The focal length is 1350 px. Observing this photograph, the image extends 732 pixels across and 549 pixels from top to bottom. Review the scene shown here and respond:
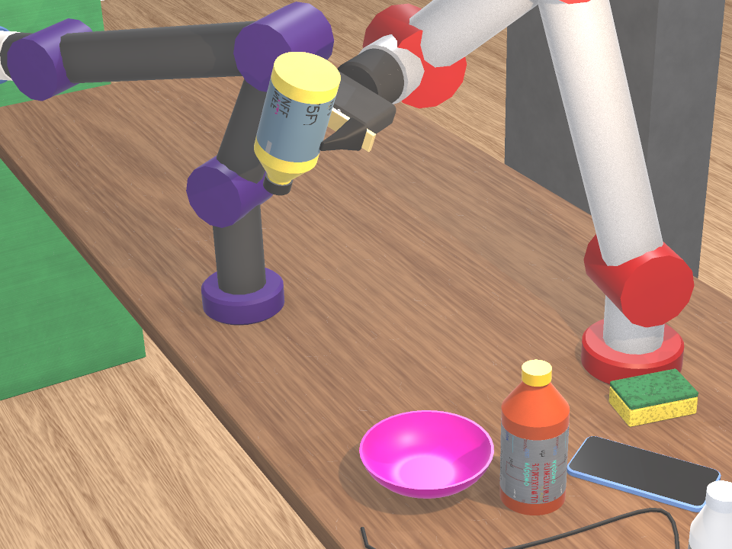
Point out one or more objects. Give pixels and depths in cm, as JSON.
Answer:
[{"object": "sponge", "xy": [653, 397], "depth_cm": 152.9}, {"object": "bowl", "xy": [426, 453], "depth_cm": 149.2}]

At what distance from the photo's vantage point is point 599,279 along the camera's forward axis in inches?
62.45

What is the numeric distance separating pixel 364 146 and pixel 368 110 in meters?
0.043

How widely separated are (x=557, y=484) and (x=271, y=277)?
1.856 feet

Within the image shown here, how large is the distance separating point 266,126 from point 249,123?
0.276 m

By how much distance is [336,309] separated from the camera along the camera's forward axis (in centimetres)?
178.8

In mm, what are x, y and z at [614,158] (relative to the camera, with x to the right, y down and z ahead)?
(271, -126, 1467)

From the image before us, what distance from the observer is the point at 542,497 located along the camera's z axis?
138.7cm

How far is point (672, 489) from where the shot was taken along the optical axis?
4.645ft

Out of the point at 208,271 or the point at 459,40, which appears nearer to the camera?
the point at 459,40

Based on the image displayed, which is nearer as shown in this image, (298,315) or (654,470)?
(654,470)

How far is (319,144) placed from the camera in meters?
1.368

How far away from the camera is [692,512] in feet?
4.575

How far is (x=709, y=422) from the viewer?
153.4 cm

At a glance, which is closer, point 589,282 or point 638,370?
point 638,370

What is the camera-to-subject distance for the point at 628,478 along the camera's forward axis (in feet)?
4.706

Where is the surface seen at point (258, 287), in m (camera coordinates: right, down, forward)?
(-0.142, 0.018, 1.768)

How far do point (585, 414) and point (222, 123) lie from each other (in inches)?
41.90
